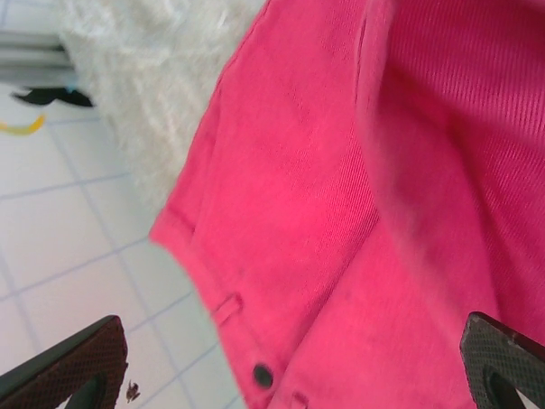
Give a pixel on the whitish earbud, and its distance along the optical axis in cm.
This photo doesn't show any whitish earbud.

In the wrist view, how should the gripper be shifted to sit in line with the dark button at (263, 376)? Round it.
Adjust 2 cm to the left and 19 cm down.

